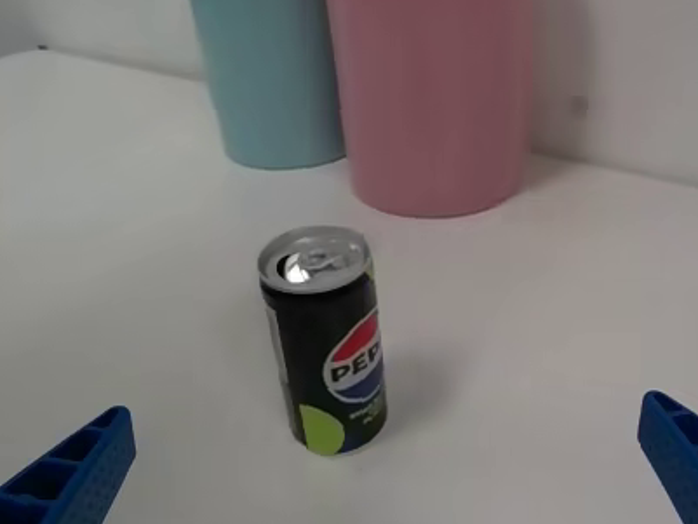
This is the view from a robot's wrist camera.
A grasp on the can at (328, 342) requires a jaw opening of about five centimetres.
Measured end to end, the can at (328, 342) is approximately eleven centimetres.
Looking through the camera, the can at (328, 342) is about thirty centimetres away.
